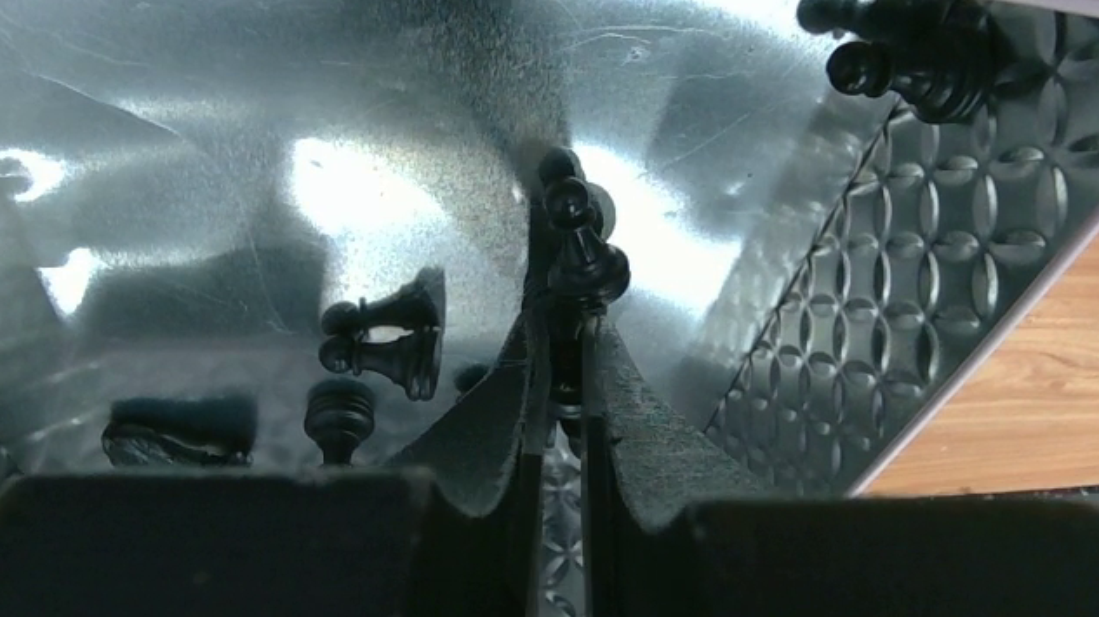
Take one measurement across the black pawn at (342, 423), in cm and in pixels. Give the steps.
Physical size ≈ 1.5 cm
Endpoints: (305, 423), (372, 423)
Apparent size = 372 − 305 = 67 px
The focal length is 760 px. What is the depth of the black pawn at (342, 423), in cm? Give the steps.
Depth = focal length × physical size / apparent size = 760 × 1.5 / 67 = 17.0 cm
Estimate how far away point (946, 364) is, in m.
0.122
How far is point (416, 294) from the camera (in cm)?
15.6
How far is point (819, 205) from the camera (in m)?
0.155
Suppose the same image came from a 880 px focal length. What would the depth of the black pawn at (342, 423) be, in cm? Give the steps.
Depth = focal length × physical size / apparent size = 880 × 1.5 / 67 = 19.7 cm
